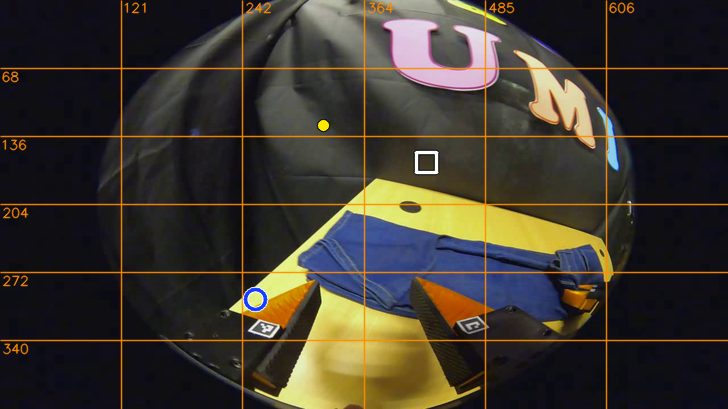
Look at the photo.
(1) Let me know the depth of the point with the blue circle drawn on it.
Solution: Approximately 17.5cm.
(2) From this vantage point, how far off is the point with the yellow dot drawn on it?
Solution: Approximately 47.8cm.
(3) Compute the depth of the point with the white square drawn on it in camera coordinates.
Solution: Approximately 46.1cm.
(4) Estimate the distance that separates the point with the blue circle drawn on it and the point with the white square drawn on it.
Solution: Approximately 50.4cm.
